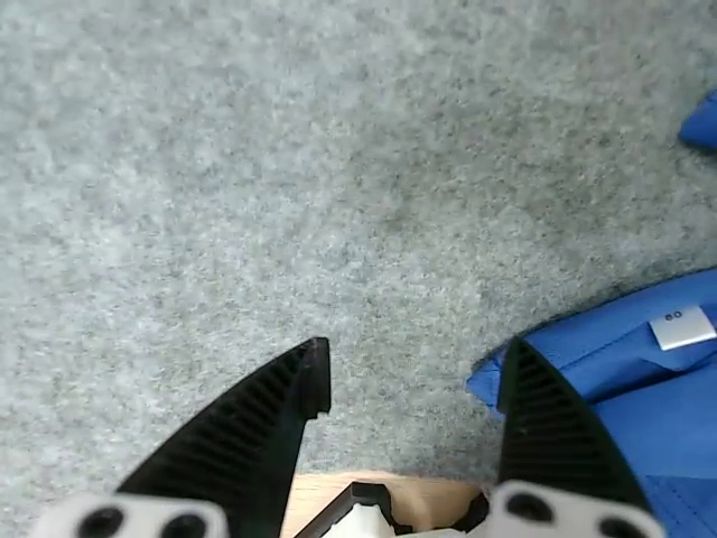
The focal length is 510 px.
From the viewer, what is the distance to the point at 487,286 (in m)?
0.16

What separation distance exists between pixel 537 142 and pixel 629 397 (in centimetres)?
7.6

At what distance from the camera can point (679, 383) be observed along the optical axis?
137 millimetres

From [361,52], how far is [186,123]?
5.0 cm

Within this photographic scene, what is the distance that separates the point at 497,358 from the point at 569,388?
0.206 ft

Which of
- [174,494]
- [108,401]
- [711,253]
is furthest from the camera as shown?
[108,401]

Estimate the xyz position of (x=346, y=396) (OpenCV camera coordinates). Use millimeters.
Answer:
(0, 46, 179)

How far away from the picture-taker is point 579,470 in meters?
0.08

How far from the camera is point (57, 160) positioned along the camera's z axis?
14.1cm

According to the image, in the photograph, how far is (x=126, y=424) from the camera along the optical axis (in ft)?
0.60

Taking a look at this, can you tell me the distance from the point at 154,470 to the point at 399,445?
4.78 inches

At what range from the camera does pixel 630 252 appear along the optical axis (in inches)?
6.04

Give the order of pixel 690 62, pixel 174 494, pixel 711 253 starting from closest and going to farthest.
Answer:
pixel 174 494 < pixel 690 62 < pixel 711 253

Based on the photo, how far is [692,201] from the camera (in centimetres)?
14.6

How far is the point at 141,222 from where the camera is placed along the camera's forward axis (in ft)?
0.49

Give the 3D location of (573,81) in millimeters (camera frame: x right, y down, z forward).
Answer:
(58, -47, 131)

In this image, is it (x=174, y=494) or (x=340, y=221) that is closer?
(x=174, y=494)

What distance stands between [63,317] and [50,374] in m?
0.03

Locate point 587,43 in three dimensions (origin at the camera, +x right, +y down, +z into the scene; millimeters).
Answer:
(60, -55, 127)

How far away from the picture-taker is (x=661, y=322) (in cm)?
14.3

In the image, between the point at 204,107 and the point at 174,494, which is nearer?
the point at 174,494

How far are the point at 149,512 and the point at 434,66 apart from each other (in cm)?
11.4
